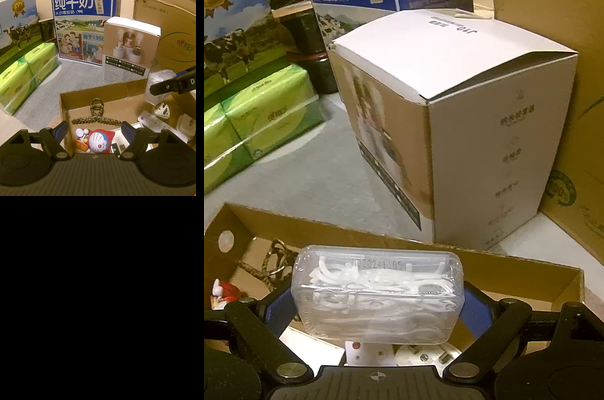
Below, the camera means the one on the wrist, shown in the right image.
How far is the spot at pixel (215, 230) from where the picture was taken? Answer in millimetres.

About 257 mm

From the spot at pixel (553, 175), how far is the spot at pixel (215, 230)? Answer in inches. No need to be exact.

About 13 in

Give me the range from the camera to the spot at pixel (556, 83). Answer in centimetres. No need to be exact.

About 17 cm

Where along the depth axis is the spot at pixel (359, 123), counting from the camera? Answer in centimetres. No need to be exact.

About 23 cm

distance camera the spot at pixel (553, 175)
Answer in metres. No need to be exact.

About 0.25 m

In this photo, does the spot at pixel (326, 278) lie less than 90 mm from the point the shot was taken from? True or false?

False

